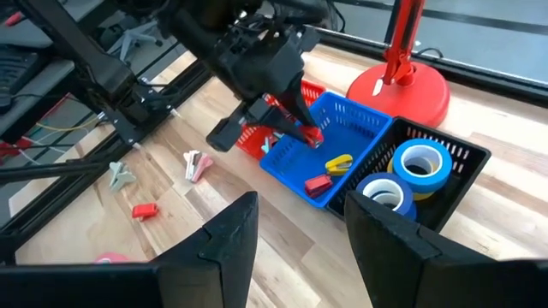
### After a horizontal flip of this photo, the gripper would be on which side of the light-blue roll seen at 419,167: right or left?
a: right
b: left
a

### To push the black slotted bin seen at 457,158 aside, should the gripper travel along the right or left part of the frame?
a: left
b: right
b

